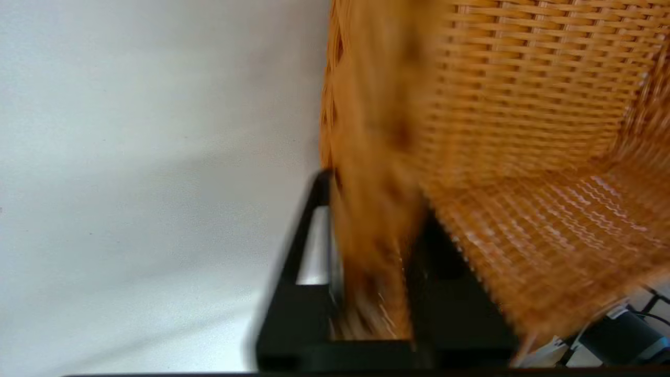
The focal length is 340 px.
Of point (125, 40) and point (74, 323), the camera is closer to point (125, 40).
Out of point (203, 349) and point (97, 273), the one further from the camera is point (203, 349).
Point (267, 210) has a depth from the camera of 174 mm.
The range from the camera to point (78, 265) is 147 mm.
Measured from the camera, point (110, 265) is 153 mm away.
